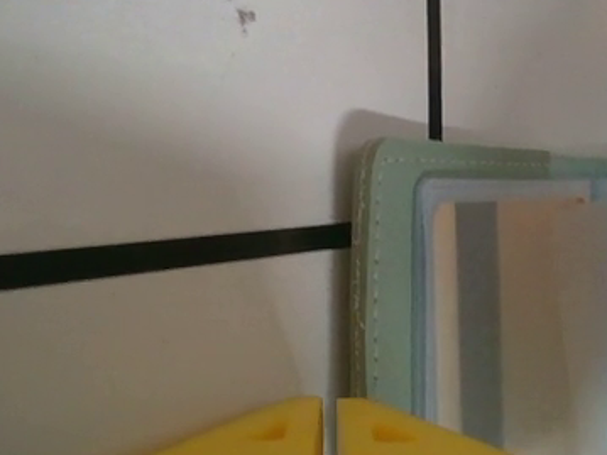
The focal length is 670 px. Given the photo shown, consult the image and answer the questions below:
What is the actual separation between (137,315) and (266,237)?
2.1 cm

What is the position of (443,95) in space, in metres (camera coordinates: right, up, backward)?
(0.026, 0.024, -0.120)

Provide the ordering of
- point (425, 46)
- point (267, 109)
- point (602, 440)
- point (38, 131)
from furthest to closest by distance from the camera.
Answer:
point (602, 440)
point (425, 46)
point (267, 109)
point (38, 131)

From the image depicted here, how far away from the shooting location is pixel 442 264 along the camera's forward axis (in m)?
0.112

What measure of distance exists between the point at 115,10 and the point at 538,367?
102 millimetres

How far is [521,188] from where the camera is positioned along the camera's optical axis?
128mm

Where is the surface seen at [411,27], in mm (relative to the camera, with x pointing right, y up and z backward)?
(19, 35, -113)

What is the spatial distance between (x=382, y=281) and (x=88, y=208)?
0.046 metres

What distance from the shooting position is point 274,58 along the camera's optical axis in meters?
0.094

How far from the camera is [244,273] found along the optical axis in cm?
9.3

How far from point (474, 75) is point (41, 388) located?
9.2 cm

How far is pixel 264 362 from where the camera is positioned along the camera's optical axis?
0.096 m

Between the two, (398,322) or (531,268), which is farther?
(531,268)

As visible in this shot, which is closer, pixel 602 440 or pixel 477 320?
pixel 477 320

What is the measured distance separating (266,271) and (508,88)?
0.070m

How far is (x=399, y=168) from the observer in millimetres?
105

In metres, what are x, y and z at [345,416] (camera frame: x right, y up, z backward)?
(0.005, -0.023, -0.084)

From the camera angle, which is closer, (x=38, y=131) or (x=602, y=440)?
(x=38, y=131)

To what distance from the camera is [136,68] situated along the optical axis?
8.1 centimetres

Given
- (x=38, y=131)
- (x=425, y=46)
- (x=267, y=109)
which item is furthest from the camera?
(x=425, y=46)

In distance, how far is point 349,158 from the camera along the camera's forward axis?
105 millimetres

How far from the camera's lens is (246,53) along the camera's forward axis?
9.1 cm
